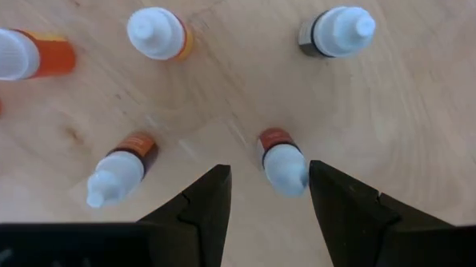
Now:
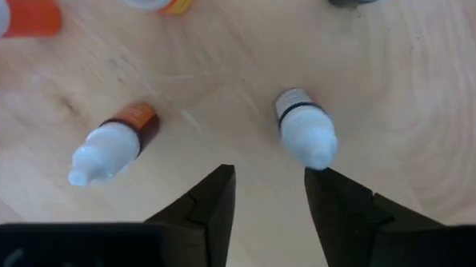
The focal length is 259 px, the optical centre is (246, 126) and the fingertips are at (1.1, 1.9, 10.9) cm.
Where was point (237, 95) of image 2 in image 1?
[227, 127]
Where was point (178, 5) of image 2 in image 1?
[183, 53]
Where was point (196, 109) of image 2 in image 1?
[191, 138]
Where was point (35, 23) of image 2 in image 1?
[56, 65]
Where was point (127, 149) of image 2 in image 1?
[134, 174]
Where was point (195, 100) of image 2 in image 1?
[191, 130]
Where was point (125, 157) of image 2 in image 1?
[132, 181]
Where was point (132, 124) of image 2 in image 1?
[137, 152]
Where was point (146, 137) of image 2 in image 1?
[148, 163]
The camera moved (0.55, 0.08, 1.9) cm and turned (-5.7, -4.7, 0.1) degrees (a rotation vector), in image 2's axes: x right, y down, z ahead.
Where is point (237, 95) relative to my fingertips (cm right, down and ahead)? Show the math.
Same point in image 1: (227, 127)
Lens distortion: small
Corrected for the turn = (227, 127) rotated by (5.7, 4.7, -0.1) degrees = (248, 101)
Disparity in x = 248 - 237 = 11 px
Pixels from centre = 248 - 246 = 2 px
Depth = (focal length · move right - pixels from centre · move ahead) / disparity = (259 · 0.55 - 2 · 1.9) / 11 = (142.45 - 3.8) / 11 = 138.65 / 11 = 12.6 cm
Right of the camera = (x - centre x) · depth / focal length = (237 - 246) · 12.6 / 259 = -0.4 cm
Down from the camera = (y - centre y) · depth / focal length = (95 - 126) · 12.6 / 259 = -1.5 cm
From the fingertips = (right, down, depth) - fingertips = (-0.4, -1.5, 12.6) - (1.1, 1.9, 10.9) = (-1.5, -3.4, 1.7) cm
Between the fingers? no
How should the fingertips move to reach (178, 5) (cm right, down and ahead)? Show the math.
Same point in image 1: (183, 53)
Lens distortion: small
Corrected for the turn = (183, 53) rotated by (5.7, 4.7, -0.1) degrees = (203, 26)
Disparity in x = 203 - 178 = 25 px
Pixels from centre = 203 - 246 = -43 px
Depth = (focal length · move right - pixels from centre · move ahead) / disparity = (259 · 0.55 - (-43) · 1.9) / 25 = (142.45 - (-81.7)) / 25 = 224.15 / 25 = 9.0 cm
Right of the camera = (x - centre x) · depth / focal length = (178 - 246) · 9.0 / 259 = -2.4 cm
Down from the camera = (y - centre y) · depth / focal length = (5 - 126) · 9.0 / 259 = -4.2 cm
From the fingertips = (right, down, depth) - fingertips = (-2.4, -4.2, 9.0) - (1.1, 1.9, 10.9) = (-3.5, -6.1, -1.9) cm
Between the fingers? no
